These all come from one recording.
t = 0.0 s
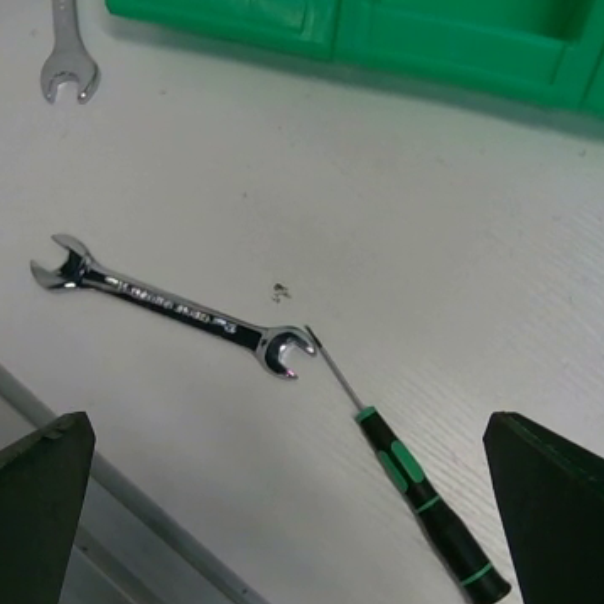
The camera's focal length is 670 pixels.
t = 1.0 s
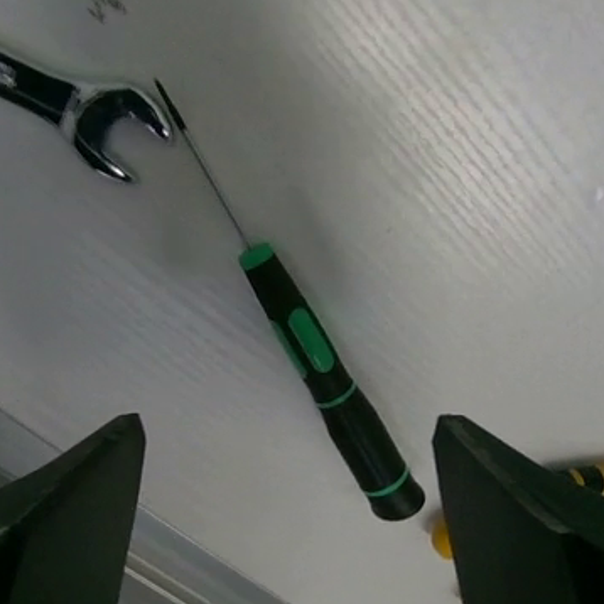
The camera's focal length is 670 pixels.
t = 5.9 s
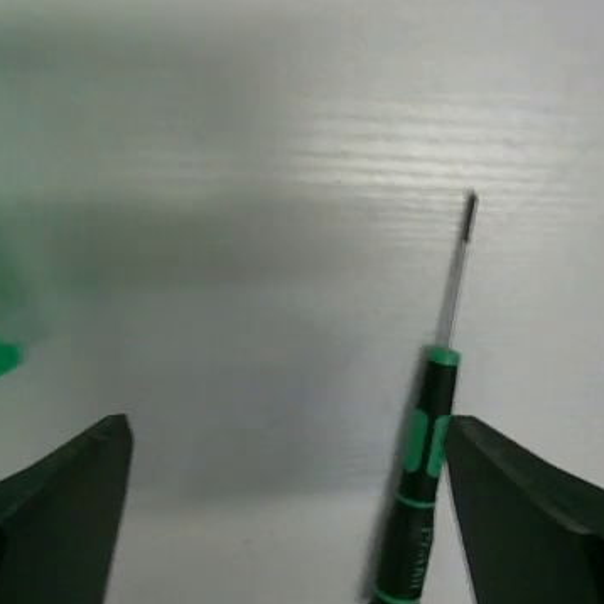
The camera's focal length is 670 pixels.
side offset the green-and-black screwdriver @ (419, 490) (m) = 0.04 right
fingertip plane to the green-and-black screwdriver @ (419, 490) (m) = 0.02
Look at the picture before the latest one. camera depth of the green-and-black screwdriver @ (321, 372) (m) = 0.19
